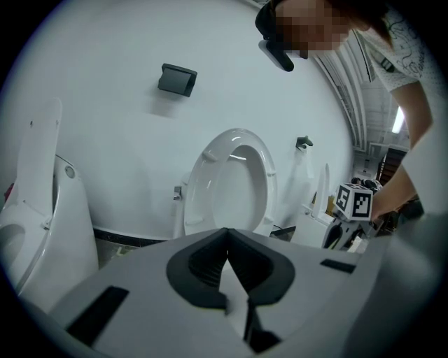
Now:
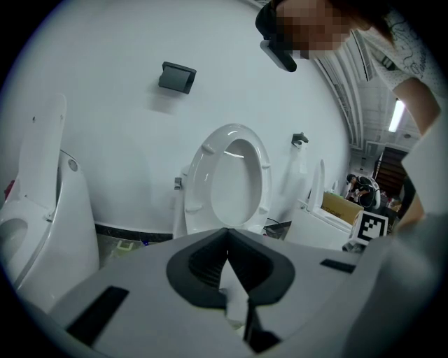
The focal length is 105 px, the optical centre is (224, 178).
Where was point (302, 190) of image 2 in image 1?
[306, 195]
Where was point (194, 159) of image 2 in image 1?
[195, 167]
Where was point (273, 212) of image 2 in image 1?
[277, 220]
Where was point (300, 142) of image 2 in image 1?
[305, 145]
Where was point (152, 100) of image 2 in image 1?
[152, 103]
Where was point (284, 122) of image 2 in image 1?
[288, 125]
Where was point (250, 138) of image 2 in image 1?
[255, 143]
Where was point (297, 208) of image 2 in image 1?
[302, 213]
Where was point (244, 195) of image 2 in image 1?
[248, 204]
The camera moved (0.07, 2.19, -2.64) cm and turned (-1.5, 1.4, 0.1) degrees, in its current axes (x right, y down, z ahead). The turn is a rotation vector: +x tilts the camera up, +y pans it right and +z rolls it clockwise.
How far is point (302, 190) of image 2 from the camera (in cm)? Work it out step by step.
Same point in image 1: (306, 195)
Lens distortion: too large to triangulate
Depth ≈ 122.3 cm
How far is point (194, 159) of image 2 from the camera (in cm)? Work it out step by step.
Same point in image 1: (195, 167)
Lens distortion: small
Without the rotation = (195, 167) rotated by (1.5, -1.4, -0.1) degrees = (192, 164)
Shift in y = 164 − 159 = 5 px, too small to triangulate
Depth ≈ 31.1 cm
